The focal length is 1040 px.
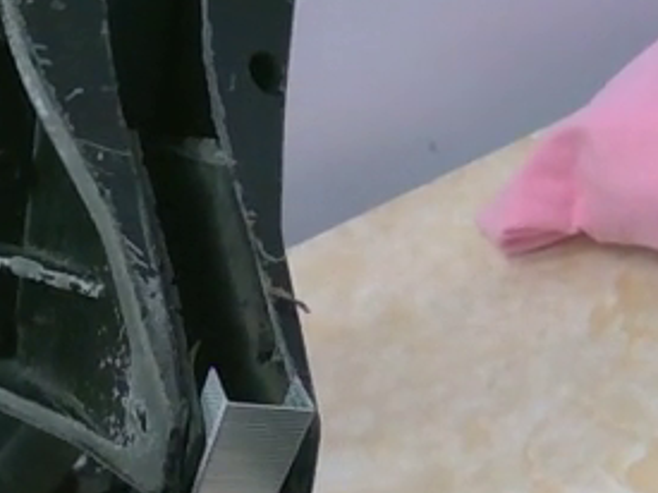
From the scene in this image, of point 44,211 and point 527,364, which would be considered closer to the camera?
point 44,211

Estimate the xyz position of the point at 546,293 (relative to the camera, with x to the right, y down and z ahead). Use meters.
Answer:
(0.119, 0.028, 0.591)

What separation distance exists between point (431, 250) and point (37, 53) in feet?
1.722

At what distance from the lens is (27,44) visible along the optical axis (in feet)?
0.544

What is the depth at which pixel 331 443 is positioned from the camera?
1.864 ft

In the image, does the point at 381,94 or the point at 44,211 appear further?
the point at 381,94

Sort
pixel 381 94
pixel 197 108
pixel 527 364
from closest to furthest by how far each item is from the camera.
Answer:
1. pixel 197 108
2. pixel 527 364
3. pixel 381 94

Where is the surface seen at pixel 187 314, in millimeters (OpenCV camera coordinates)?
(-23, 11, 166)

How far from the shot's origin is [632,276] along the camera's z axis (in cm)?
57.1

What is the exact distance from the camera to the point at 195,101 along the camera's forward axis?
0.185m

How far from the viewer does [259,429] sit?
0.432 ft

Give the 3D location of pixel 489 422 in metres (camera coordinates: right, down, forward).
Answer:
(0.080, 0.090, 0.528)

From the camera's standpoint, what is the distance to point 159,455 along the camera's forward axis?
13.3 cm

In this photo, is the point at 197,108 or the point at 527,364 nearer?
the point at 197,108

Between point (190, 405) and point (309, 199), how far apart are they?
65.8 centimetres

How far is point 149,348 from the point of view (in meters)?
0.139

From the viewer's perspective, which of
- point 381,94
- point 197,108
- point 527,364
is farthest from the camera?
point 381,94

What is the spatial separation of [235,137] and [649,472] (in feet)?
1.129

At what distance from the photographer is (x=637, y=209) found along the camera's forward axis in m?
0.544

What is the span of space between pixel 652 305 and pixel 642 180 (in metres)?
0.063

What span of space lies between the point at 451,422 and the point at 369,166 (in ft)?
0.934

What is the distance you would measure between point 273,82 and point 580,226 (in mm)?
420

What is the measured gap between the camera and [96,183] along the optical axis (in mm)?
154
